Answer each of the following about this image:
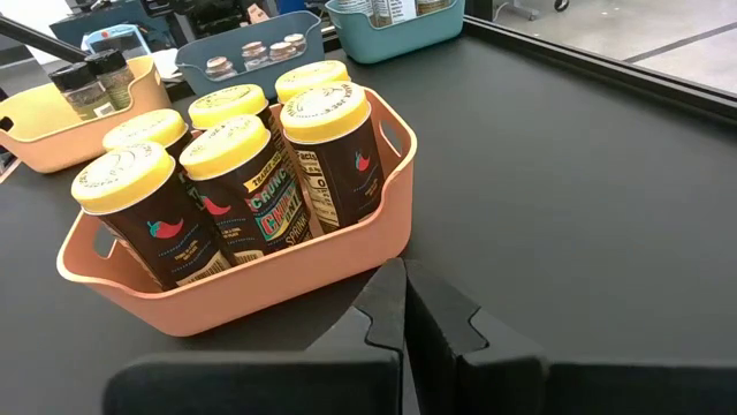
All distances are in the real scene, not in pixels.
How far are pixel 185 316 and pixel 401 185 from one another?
5.66 inches

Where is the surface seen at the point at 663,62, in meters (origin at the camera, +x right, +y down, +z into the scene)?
(1.770, -0.879, 2.218)

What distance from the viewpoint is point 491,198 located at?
0.923ft

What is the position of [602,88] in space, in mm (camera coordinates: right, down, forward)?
(238, -123, 376)

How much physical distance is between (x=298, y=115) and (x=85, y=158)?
45.1cm

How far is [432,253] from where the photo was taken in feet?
0.82

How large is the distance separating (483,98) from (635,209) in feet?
0.70

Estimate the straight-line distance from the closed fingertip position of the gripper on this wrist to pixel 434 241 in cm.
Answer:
15.4

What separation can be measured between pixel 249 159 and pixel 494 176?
0.20m

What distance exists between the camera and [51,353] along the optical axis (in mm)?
250

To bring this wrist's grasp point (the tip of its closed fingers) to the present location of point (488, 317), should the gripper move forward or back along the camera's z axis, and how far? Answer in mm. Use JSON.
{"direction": "back", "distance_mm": 40}

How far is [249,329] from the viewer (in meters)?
0.23

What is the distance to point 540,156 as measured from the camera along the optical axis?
0.31m

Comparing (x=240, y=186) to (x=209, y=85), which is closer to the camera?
(x=240, y=186)

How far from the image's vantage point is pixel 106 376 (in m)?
0.23

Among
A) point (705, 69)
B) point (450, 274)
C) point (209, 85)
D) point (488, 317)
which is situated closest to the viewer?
point (488, 317)

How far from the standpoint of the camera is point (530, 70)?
17.41 inches

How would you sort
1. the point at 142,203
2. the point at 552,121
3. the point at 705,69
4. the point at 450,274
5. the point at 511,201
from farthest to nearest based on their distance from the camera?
1. the point at 705,69
2. the point at 552,121
3. the point at 511,201
4. the point at 450,274
5. the point at 142,203

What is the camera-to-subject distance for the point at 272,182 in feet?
0.68

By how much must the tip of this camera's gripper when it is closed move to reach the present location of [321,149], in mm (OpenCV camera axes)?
(-36, -50, 87)

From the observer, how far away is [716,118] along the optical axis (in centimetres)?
29.5

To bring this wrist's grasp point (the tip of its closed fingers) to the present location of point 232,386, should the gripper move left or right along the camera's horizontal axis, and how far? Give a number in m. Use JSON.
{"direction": "left", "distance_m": 0.023}

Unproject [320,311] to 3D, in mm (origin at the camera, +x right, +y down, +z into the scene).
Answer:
(-31, 64, 232)

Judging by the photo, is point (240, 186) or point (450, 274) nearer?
point (240, 186)

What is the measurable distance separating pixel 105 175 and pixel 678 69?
9.309ft

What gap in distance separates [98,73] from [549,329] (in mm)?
565
